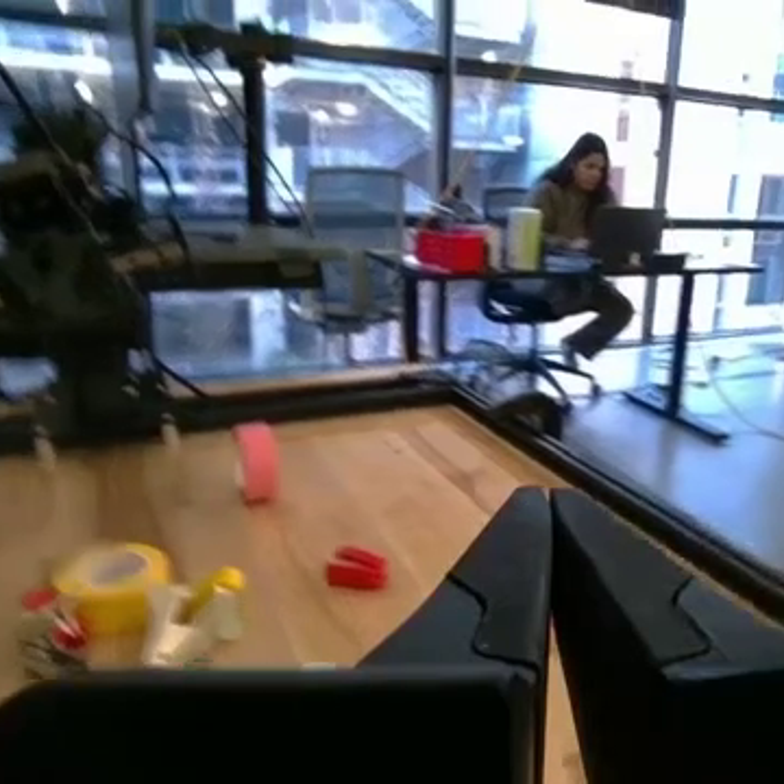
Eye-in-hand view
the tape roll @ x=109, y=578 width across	5.1 centimetres.
